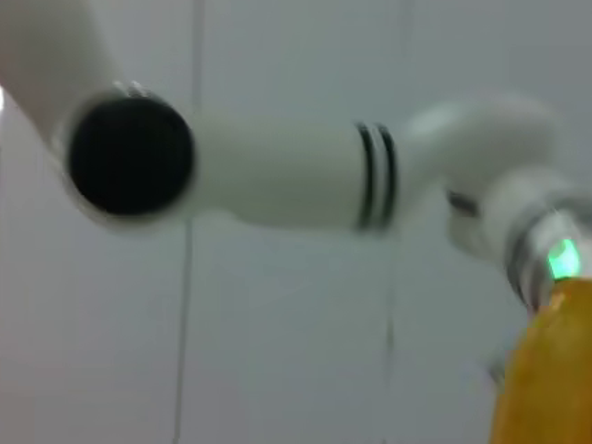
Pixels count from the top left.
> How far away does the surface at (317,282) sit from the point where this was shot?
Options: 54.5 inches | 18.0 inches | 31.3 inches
54.5 inches
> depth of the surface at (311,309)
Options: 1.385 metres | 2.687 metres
1.385 metres
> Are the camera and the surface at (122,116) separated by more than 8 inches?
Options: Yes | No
Yes
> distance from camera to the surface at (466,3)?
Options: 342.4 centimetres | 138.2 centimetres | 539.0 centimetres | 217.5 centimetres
138.2 centimetres
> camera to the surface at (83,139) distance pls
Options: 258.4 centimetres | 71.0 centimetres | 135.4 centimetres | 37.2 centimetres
37.2 centimetres
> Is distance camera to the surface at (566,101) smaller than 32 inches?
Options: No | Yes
No
